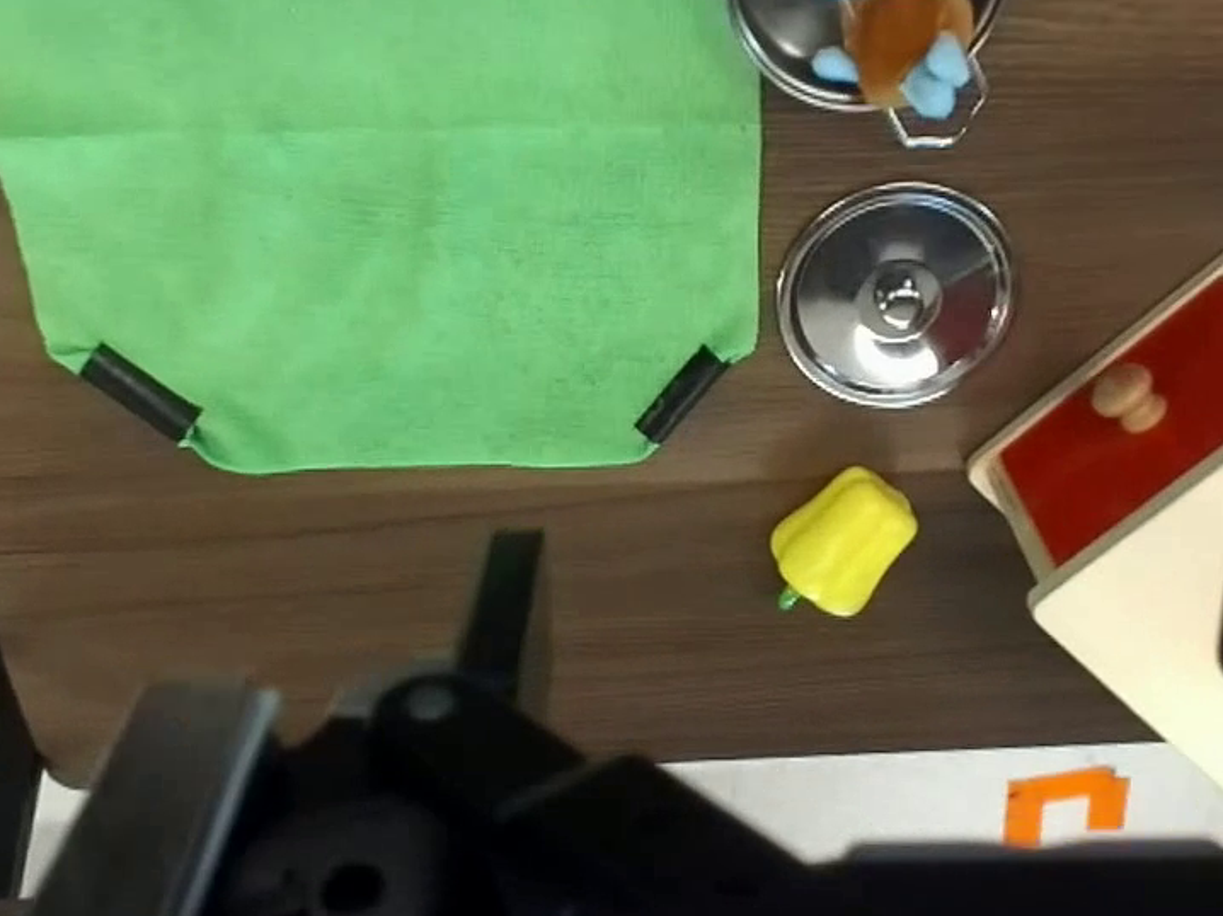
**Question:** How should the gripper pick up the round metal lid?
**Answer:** Grasp the knob in its center.

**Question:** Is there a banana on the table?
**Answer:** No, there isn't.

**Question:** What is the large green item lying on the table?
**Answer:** A green cloth.

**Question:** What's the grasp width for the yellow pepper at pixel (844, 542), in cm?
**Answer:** The span of the yellow pepper at pixel (844, 542) from edge to edge is 5 cm.

